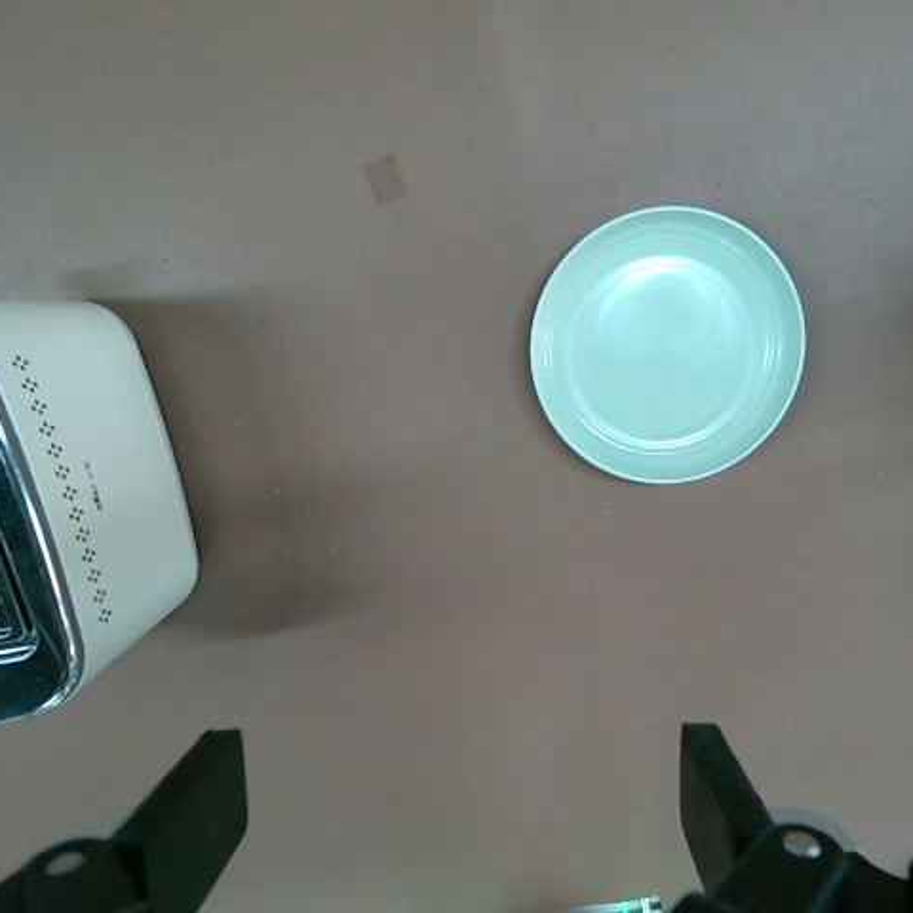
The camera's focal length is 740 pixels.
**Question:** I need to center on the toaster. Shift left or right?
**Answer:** Left

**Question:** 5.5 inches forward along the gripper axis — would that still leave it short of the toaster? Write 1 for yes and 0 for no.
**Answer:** 1

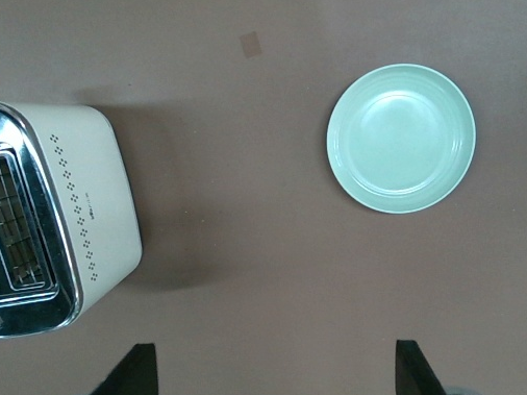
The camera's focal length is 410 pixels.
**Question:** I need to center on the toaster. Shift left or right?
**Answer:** Left

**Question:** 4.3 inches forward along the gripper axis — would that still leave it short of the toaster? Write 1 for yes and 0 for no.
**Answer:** 1

